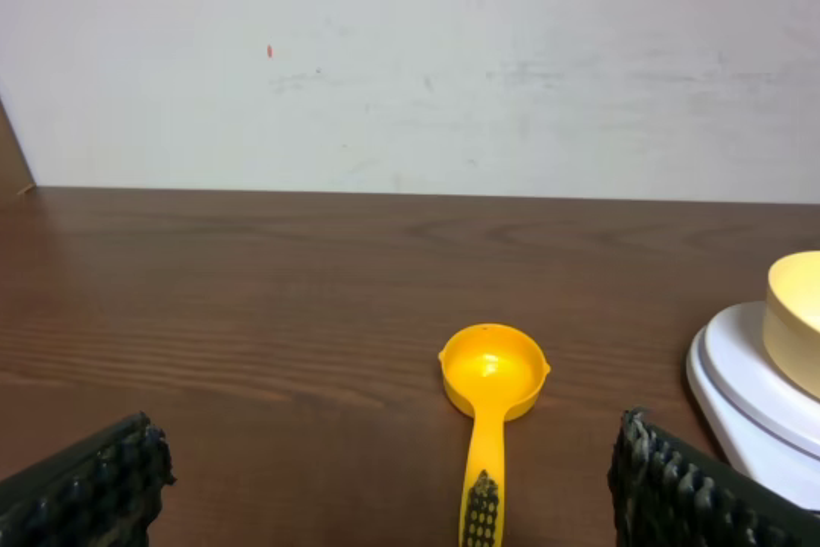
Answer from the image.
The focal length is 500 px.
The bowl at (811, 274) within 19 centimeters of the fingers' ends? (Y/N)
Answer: N.
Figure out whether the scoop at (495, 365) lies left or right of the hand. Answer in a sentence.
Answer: From the hand's current position, the scoop at (495, 365) is to the right.
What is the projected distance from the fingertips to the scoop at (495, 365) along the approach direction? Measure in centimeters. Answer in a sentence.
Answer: The approach depth from the fingertips to the scoop at (495, 365) is about 19.9 centimeters.
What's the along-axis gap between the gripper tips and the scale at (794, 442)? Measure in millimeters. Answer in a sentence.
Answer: Depth-wise, along the approach, the scale at (794, 442) lies in front of the fingers by 121 millimeters.
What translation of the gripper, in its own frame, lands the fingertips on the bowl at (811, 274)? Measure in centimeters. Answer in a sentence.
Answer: It's 26.3 centimeters to the right, 6.2 centimeters down and 20.5 centimeters forward.
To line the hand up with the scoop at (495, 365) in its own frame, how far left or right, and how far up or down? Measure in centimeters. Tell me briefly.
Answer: It's 6.9 centimeters to the right and 12.8 centimeters down.
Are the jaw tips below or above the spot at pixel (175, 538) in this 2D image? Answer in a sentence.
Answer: In the 2D image, the jaw tips are above the spot at pixel (175, 538).
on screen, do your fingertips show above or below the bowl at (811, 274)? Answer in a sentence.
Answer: In the frame, the fingertips are below the bowl at (811, 274).
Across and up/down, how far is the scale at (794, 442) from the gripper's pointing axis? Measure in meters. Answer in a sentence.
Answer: Move the gripper 0.212 meters to the right and 0.120 meters down.
